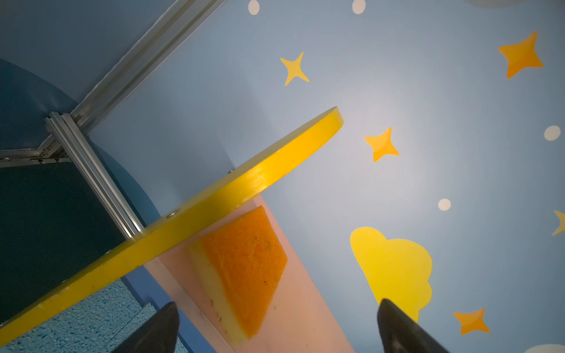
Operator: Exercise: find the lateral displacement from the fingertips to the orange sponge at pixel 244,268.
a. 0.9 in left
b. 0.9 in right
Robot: a. 0.9 in left
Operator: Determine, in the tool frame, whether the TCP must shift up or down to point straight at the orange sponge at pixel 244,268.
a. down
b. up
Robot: a. down
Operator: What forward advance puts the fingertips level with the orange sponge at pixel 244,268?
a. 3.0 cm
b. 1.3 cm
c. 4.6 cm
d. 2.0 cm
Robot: c. 4.6 cm
